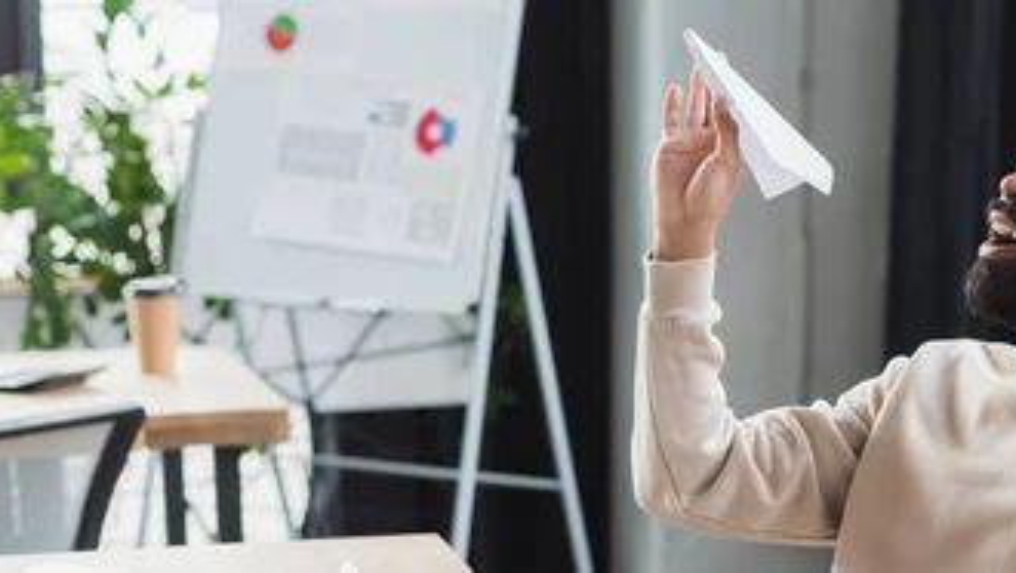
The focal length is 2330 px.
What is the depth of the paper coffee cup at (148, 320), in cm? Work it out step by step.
Edges: (153, 276), (153, 377)
True span ≈ 14.0 cm
Apparent span = 377 − 276 = 101 px
Depth = focal length × true span / apparent span = 2330 × 14.0 / 101 = 323.0 cm
